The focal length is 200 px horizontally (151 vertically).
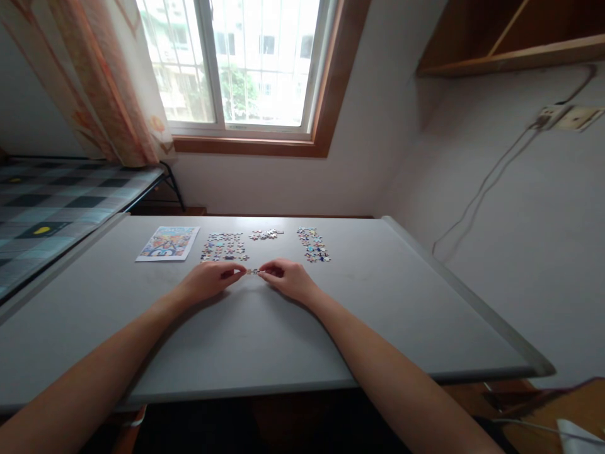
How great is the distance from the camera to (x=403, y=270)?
0.482 m

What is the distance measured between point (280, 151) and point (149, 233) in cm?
98.9

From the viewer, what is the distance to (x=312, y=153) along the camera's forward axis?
1.230 metres

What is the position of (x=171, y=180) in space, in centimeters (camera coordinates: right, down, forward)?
(-77.8, -36.4, 110.0)

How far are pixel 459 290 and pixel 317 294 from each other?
31.5cm

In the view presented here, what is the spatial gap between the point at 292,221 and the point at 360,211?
3.576 ft

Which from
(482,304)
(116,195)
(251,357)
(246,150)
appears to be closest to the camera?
(251,357)

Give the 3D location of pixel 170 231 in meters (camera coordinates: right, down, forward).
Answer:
(-0.352, 0.016, 0.492)

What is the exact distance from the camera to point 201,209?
1.375 metres

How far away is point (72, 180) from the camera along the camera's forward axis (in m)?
0.791

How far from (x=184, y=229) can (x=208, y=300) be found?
0.282 meters

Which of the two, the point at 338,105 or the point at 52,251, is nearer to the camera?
the point at 52,251

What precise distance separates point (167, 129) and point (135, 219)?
802 mm

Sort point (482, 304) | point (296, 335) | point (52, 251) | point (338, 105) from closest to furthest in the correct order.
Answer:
point (296, 335)
point (482, 304)
point (52, 251)
point (338, 105)

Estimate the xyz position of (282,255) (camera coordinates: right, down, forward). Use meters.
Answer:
(-0.050, 0.090, 0.474)

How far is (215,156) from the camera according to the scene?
1140 mm

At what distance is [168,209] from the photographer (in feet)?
3.909

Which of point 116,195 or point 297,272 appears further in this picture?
point 116,195

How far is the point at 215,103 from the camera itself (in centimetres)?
98.6

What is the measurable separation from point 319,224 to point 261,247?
0.206 metres

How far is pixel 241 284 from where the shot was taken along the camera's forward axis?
0.377m

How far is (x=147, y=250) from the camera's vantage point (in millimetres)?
425

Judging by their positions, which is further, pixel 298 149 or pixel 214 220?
pixel 298 149
